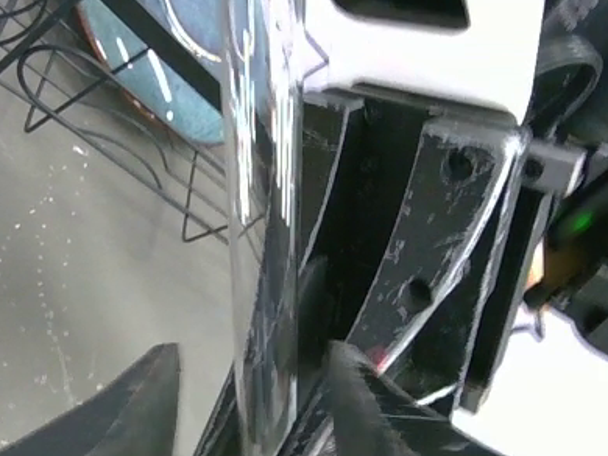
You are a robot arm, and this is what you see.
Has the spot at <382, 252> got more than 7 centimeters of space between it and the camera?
yep

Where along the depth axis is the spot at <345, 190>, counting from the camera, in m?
The depth is 0.171 meters.

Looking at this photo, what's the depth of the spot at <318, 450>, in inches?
Maybe 5.8 inches.

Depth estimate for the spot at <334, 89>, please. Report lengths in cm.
Roughly 17.9 centimeters.

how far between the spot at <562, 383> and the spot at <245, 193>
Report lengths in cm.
It's about 68.9 centimeters.

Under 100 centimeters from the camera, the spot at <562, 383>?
yep

